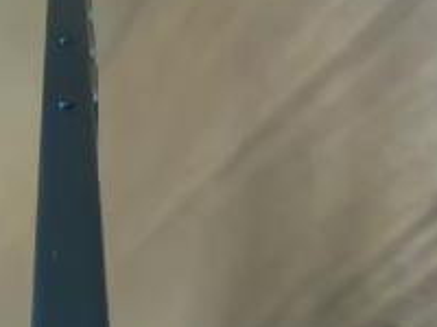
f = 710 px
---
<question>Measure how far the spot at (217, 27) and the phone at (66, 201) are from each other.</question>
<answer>About 392 mm</answer>
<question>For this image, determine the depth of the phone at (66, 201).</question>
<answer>About 97 mm</answer>
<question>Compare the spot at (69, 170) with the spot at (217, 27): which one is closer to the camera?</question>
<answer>The spot at (69, 170)</answer>
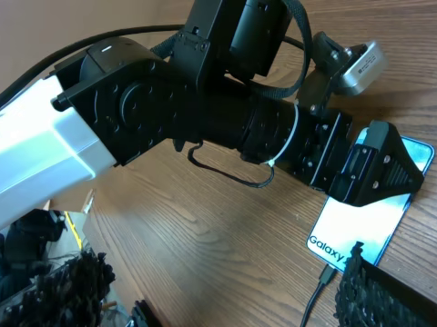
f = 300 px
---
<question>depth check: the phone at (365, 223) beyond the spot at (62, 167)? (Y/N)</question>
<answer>Y</answer>
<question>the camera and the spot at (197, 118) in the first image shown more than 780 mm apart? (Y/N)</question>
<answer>N</answer>
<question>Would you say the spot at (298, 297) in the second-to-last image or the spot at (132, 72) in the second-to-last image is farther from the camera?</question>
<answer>The spot at (132, 72) in the second-to-last image</answer>
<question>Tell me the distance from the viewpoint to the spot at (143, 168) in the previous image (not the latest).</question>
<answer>About 554 mm</answer>
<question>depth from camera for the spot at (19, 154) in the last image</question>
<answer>About 169 mm</answer>
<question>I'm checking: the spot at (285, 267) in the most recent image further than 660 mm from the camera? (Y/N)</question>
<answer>N</answer>
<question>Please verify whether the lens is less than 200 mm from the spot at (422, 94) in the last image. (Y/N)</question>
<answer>N</answer>
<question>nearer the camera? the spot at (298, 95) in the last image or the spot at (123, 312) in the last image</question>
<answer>The spot at (298, 95) in the last image</answer>
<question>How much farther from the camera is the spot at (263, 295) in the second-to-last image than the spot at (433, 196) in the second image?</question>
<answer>157 mm</answer>
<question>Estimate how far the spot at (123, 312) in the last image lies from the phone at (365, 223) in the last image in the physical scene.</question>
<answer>About 542 mm</answer>
